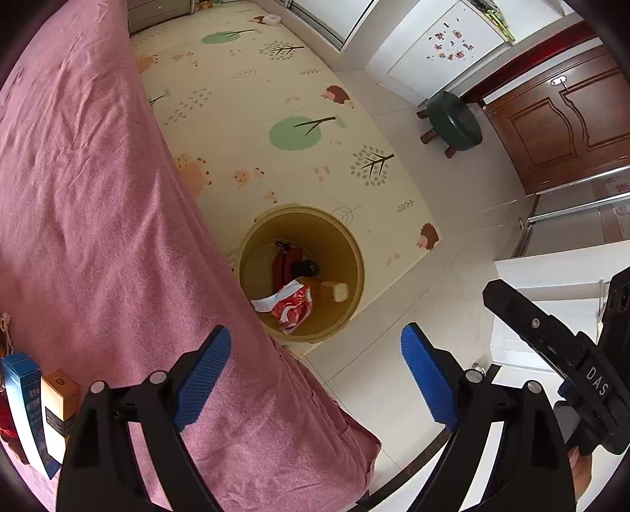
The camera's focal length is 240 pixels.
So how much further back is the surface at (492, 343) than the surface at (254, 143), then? approximately 36.3 centimeters
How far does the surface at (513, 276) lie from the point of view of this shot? approximately 108.7 centimeters
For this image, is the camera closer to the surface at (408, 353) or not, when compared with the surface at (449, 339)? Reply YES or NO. YES
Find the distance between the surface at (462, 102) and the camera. approximately 92.7 centimeters
